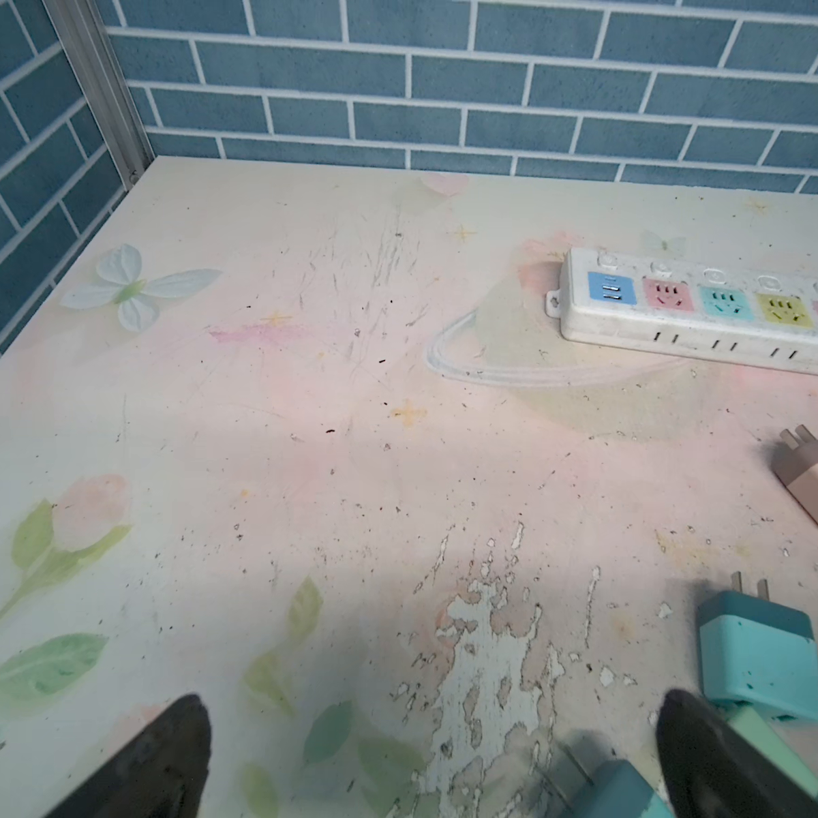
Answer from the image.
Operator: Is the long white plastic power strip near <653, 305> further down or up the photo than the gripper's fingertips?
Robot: up
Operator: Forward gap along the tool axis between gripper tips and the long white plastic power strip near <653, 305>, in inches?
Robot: around 10.7 inches
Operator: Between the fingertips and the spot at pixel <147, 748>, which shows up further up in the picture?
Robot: the fingertips
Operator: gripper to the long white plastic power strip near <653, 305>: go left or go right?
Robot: right
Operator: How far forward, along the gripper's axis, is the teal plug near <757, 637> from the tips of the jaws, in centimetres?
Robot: around 8.2 centimetres
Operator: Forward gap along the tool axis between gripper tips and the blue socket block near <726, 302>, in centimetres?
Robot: around 27.8 centimetres
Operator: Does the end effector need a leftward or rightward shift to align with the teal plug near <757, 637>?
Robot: right
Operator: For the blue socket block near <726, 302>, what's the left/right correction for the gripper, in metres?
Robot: right by 0.216 metres
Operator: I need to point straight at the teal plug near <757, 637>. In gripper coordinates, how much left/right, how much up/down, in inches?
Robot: right by 5.7 inches, down by 3.1 inches
